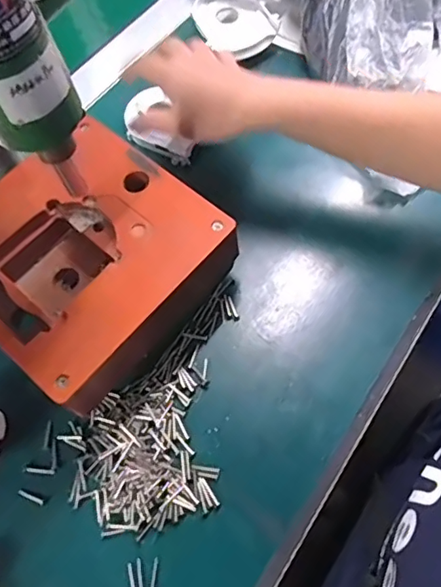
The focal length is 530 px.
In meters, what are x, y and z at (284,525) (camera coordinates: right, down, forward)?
(0.041, 0.142, 0.339)

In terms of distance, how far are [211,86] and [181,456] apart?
25.3cm

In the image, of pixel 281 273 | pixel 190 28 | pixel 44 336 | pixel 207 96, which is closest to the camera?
pixel 44 336

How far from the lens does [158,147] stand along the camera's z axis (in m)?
0.452

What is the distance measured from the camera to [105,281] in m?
0.339

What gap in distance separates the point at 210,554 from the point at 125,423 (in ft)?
0.315

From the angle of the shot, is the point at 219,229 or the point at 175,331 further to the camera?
the point at 175,331

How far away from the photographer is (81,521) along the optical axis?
34.8 cm

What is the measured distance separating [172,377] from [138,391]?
2.4 cm

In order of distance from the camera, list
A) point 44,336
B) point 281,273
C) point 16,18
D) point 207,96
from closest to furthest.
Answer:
point 16,18 < point 44,336 < point 207,96 < point 281,273

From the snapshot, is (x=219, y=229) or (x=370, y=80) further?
(x=370, y=80)

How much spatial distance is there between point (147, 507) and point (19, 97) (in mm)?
250

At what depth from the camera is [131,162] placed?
365 mm

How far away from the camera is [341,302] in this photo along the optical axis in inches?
15.21

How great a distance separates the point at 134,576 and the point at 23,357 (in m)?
0.146

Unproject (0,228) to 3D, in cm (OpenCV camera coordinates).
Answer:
(-14.2, -4.3, 35.2)

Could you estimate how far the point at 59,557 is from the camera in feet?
1.119

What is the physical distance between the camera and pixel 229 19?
0.490 metres

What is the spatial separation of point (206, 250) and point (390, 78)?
209 millimetres

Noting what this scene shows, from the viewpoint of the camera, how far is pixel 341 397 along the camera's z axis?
363mm

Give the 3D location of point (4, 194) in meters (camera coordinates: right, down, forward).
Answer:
(-0.139, -0.065, 0.349)

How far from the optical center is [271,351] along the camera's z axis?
379 mm

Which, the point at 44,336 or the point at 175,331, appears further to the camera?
the point at 175,331
